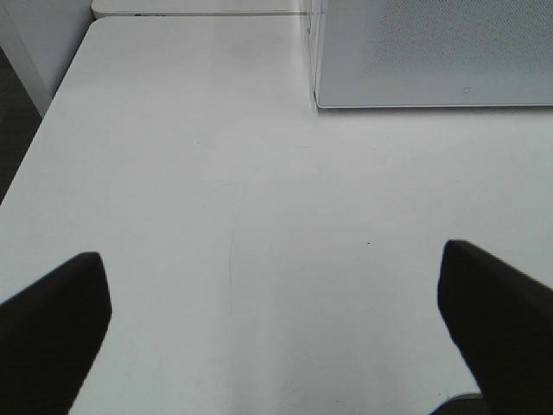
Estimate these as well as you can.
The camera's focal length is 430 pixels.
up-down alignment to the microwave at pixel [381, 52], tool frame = 0.045 m up
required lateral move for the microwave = right
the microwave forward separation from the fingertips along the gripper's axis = 0.389 m
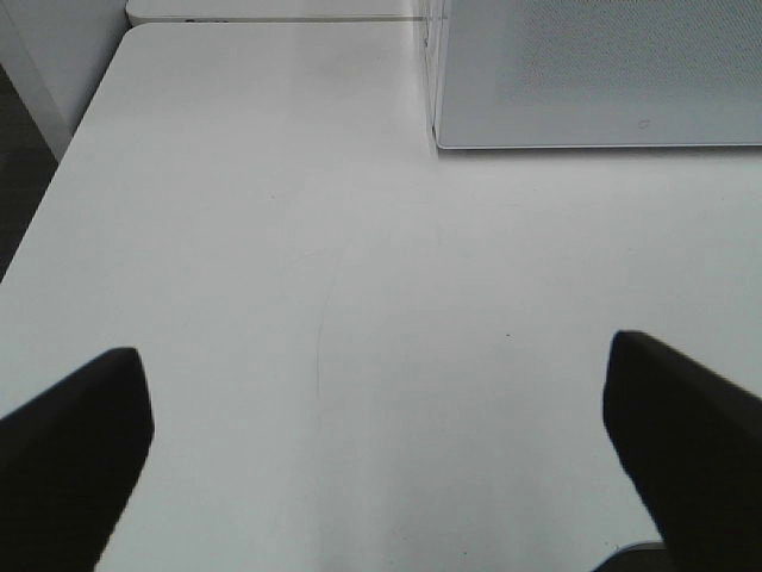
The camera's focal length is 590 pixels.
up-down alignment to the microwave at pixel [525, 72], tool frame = 0.045 m up
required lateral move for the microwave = right
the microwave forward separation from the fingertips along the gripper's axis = 0.389 m
